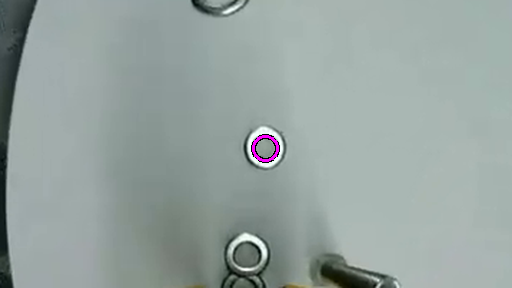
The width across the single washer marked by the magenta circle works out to 0.02m.
